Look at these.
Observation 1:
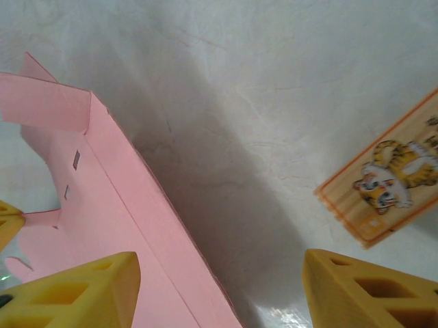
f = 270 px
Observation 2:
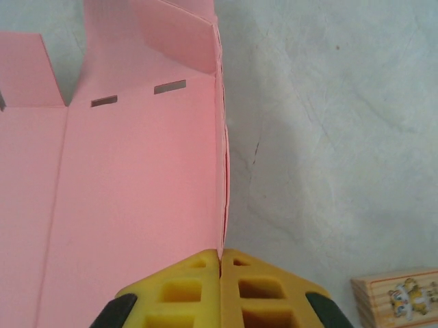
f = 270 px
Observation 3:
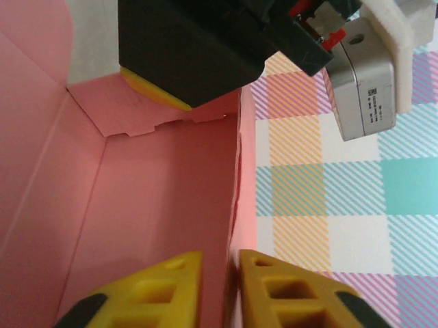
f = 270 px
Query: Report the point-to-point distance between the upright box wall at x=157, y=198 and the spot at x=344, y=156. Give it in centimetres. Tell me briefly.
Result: Roughly 38 centimeters.
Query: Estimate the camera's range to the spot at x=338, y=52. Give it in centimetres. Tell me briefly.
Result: 11 centimeters or so.
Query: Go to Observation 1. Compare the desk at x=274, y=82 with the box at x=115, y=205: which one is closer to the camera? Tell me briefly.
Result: Looks like the desk.
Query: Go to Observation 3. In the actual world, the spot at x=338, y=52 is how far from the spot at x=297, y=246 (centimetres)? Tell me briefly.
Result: It comes to 38 centimeters.
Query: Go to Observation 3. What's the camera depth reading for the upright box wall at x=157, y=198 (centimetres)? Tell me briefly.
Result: Depth: 15 centimeters.
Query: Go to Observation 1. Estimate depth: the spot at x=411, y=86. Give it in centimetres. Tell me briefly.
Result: Estimated at 10 centimeters.
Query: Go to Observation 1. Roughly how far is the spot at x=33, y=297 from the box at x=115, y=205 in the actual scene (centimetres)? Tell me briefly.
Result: About 11 centimeters, straight-line.
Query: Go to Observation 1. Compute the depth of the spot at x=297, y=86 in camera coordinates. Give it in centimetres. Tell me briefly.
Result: Around 13 centimeters.
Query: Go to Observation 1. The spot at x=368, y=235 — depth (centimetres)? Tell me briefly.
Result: That's 10 centimeters.
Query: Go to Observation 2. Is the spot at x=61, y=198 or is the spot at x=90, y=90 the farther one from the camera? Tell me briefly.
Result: The spot at x=90, y=90 is further.
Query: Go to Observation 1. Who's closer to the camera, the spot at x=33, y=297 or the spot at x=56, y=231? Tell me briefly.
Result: The spot at x=33, y=297 is in front.
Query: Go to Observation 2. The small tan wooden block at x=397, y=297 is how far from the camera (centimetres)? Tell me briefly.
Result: About 16 centimeters.
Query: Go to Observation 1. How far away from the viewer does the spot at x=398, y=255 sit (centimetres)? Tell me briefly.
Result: I'd say 11 centimeters.
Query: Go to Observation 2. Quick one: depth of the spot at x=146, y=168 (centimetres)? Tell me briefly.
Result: I'd say 15 centimeters.
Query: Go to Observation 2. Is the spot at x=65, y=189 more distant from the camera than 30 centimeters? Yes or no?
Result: No.
